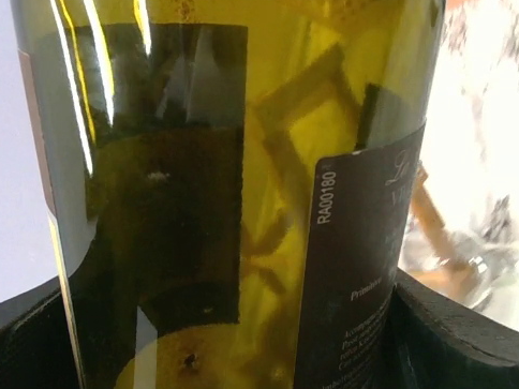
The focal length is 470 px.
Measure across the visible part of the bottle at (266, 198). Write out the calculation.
Real size ≈ 6.0 cm
Endpoints: (46, 198), (408, 198)
Size in the image = 408 - 46 = 362 px
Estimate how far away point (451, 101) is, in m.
0.46
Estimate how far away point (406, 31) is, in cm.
6.5
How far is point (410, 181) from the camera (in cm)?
8.1
